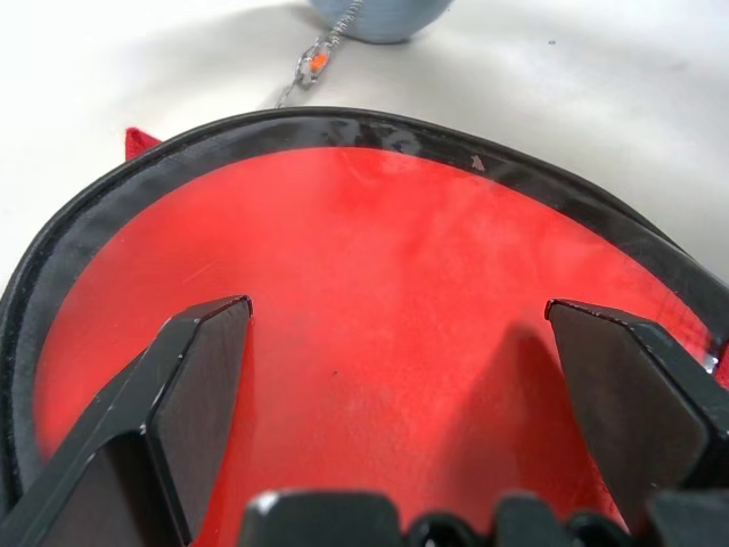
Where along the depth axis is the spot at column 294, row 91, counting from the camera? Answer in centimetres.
approx. 18.2 cm
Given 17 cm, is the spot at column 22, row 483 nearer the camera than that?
yes
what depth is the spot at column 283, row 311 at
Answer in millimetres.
approx. 111 mm
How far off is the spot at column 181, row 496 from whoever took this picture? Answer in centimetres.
approx. 6.4 cm
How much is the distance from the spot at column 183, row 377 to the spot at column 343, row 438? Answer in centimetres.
approx. 4.1 cm
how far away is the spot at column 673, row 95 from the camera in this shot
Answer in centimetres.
approx. 21.0 cm
